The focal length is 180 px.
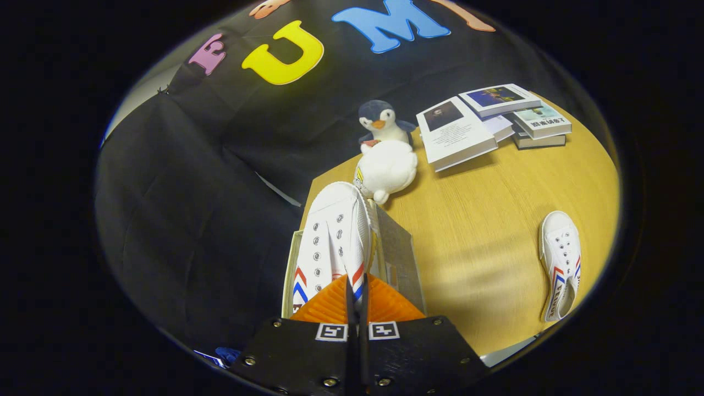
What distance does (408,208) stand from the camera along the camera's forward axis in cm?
42.6

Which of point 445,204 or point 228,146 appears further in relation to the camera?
point 228,146

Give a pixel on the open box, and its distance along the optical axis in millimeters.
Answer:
(399, 258), 254 millimeters

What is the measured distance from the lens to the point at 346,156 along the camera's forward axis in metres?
0.847

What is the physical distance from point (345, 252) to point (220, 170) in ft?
3.231

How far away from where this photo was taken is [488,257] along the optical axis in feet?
0.808

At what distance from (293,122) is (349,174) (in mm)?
386

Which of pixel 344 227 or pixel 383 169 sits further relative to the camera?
pixel 383 169

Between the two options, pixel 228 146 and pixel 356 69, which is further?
pixel 228 146

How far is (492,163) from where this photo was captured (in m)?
0.329

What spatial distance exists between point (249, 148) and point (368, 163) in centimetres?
75.2

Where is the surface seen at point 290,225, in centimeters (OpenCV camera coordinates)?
(-40.8, 14.1, 104.5)

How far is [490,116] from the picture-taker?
1.042 ft

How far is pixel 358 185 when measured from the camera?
0.498m

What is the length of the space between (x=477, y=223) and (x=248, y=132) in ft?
3.335

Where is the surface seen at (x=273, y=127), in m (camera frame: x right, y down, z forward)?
(-0.398, -0.421, 0.719)

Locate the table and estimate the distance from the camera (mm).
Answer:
(484, 220), 287 mm

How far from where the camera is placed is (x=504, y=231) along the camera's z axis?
247mm

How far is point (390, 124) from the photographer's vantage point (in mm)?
454
